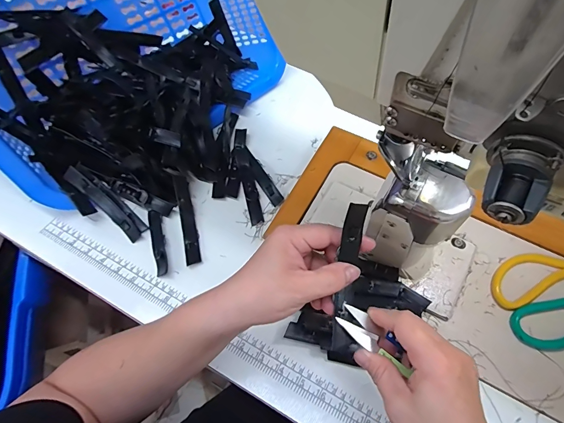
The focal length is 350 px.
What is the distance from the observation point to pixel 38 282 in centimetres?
60.0

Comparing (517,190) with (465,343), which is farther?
(465,343)

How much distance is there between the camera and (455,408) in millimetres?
219

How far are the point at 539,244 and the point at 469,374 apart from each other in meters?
0.263

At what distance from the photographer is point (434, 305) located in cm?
38.9

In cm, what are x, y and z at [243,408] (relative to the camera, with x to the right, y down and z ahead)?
(-5.8, 30.5, 55.3)

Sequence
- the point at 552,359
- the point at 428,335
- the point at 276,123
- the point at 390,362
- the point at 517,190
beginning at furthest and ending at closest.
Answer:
the point at 276,123, the point at 552,359, the point at 390,362, the point at 428,335, the point at 517,190

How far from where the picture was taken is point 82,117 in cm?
45.8

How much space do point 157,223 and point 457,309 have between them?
1.269ft

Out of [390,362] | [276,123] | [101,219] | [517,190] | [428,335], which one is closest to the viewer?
[517,190]

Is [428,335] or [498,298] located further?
[498,298]

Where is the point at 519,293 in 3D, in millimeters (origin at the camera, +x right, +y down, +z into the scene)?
(276, 95, 381)

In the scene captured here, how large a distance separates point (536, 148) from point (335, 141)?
386 millimetres

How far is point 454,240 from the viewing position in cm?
41.3

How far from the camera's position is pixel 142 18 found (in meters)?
0.568

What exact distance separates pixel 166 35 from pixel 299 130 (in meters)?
0.270

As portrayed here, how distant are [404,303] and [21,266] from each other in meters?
0.581

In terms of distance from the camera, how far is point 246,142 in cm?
54.2

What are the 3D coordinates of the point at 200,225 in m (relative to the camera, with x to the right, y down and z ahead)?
(-0.107, 0.018, 0.477)

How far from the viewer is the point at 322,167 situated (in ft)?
1.614

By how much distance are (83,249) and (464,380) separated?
44.5 centimetres

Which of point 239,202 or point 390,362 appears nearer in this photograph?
point 390,362

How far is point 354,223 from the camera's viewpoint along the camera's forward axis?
0.274 metres
